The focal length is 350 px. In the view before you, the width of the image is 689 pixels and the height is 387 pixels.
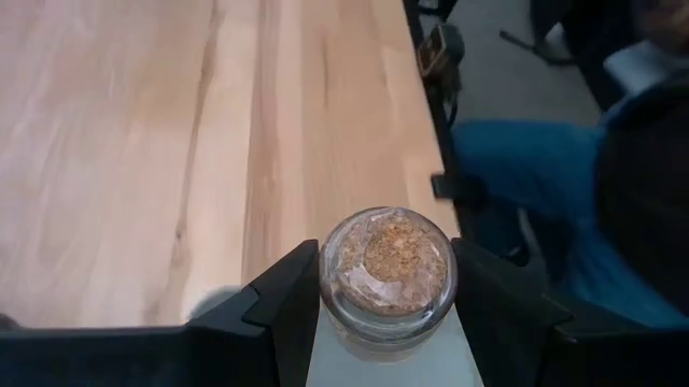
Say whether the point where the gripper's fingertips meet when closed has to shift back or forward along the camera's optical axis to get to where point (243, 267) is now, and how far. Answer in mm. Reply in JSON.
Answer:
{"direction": "forward", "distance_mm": 144}

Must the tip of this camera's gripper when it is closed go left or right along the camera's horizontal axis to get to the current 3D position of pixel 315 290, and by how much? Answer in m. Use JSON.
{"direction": "left", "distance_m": 0.018}

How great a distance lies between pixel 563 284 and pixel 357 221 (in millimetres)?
615

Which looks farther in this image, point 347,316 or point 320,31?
point 320,31

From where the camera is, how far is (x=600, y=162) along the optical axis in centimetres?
54.8

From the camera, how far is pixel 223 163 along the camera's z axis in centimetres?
28.8

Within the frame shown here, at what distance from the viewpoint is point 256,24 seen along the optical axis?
0.381m

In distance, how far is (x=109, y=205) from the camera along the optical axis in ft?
0.810

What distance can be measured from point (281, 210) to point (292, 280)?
0.213m

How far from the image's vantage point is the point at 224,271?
0.815 feet

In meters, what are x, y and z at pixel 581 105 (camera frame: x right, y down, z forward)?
(1.355, -0.529, 1.994)

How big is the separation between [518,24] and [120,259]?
2649 millimetres

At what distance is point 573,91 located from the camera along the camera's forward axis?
2045 mm

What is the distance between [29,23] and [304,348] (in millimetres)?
389

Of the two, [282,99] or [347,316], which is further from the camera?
[282,99]

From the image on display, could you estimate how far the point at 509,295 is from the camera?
6.8 centimetres

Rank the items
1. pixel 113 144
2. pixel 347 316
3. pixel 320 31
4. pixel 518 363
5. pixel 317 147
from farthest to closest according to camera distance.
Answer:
pixel 320 31 → pixel 317 147 → pixel 113 144 → pixel 347 316 → pixel 518 363

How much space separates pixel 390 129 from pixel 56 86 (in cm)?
29.2

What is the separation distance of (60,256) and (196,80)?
0.599ft

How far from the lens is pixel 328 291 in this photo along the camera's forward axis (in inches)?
3.54

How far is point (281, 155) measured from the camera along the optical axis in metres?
0.309

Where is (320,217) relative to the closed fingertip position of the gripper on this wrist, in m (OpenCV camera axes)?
(-0.033, -0.002, 0.181)

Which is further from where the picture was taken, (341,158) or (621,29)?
(621,29)

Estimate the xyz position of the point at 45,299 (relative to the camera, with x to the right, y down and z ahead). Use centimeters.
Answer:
(-18.4, 6.2, 21.0)

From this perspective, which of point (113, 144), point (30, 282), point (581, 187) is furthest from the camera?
point (581, 187)

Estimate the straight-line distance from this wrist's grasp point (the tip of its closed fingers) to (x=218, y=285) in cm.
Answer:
17.2

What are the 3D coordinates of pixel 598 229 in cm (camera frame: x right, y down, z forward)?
(38.9, 5.0, 53.5)
